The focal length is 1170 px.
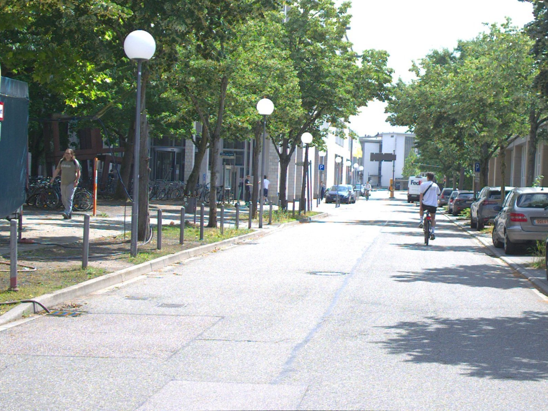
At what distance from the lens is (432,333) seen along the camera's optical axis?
42.1 feet

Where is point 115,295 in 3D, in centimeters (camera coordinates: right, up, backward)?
(-215, -121, -1600)

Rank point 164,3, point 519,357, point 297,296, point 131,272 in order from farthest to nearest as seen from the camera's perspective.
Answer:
point 164,3 > point 131,272 > point 297,296 > point 519,357

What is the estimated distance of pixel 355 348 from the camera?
38.2 feet

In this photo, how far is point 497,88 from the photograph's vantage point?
31869 millimetres

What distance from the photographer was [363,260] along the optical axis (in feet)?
79.9

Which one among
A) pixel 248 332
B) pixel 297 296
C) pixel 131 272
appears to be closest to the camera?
pixel 248 332

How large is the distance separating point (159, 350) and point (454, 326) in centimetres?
403

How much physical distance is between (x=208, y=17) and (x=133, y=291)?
7149 millimetres

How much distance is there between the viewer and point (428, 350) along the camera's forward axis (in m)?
11.5

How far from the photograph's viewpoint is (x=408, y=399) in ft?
28.8

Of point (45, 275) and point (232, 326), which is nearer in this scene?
point (232, 326)

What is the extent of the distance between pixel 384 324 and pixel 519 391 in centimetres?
430

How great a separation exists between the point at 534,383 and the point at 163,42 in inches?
559

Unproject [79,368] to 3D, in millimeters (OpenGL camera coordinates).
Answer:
(-1632, -1355, -9867)

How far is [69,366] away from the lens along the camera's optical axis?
32.8 ft

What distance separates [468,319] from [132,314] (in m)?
4.08

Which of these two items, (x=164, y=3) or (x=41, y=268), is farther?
(x=164, y=3)

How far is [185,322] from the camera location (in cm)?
1335

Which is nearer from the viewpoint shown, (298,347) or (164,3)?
(298,347)

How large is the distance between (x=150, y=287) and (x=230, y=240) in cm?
1103

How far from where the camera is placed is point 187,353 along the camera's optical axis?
35.7ft

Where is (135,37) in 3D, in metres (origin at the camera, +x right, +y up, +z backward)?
(-2.86, 3.45, -24.28)
